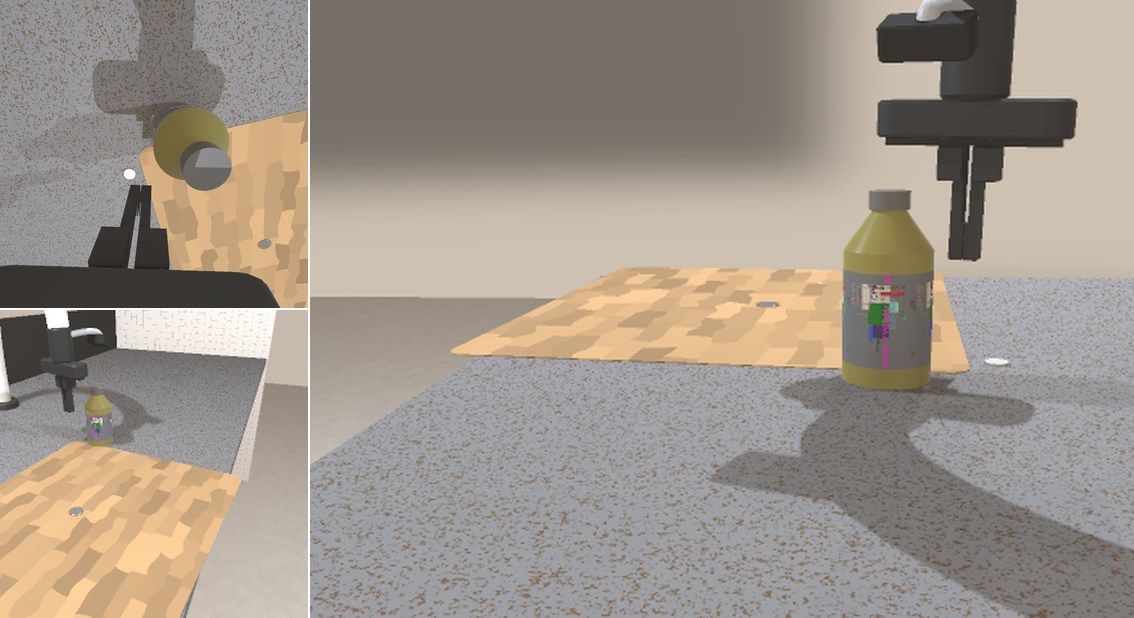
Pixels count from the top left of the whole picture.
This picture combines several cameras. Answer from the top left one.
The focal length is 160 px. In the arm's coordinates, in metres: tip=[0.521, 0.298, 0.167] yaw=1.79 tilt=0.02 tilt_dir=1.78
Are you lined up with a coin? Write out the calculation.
Coin: pixel (129, 174)
Spot straight below the gripper: (144, 159)
Error right in the image ≈ -0.022 m
Error up in the image ≈ -0.027 m
Image right, in the arm's axes = (cos(yaw), sin(yaw)) = (cos(1.79), sin(1.79)) = (-0.217, 0.976)
Image up, in the arm's axes = (-sin(yaw), cos(yaw)) = (-0.976, -0.217)
Move = error right · image right + error up · image up = -0.022 · (-0.217, 0.976) + (-0.027) · (-0.976, -0.217) = (0.031, -0.016) m
New position = tip + move = (0.521, 0.298) + (0.031, -0.016) = (0.552, 0.282) m
Distance to move = √(0.031² + (-0.016)²) = 0.035 m
Lined up (within 0.02 m)? 0.035 ≥ 0.02, so no
